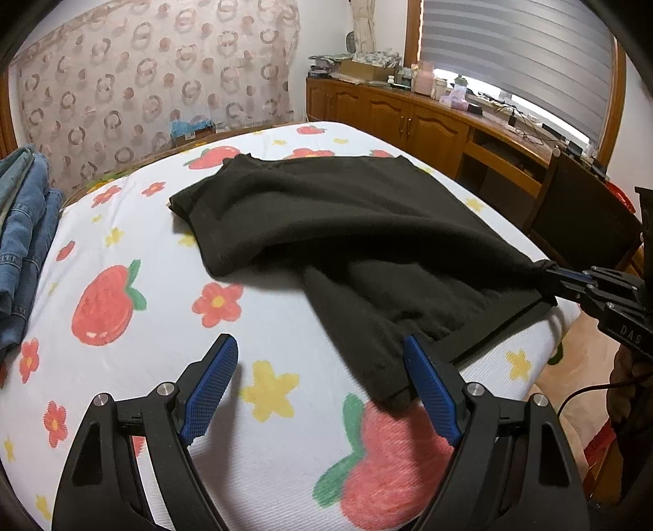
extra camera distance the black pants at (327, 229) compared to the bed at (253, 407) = 42 mm
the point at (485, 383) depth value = 122 mm
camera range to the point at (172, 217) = 223 mm
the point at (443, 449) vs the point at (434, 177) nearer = The point at (443, 449)
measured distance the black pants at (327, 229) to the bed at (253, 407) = 114 mm
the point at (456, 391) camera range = 69 mm
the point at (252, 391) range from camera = 123 mm
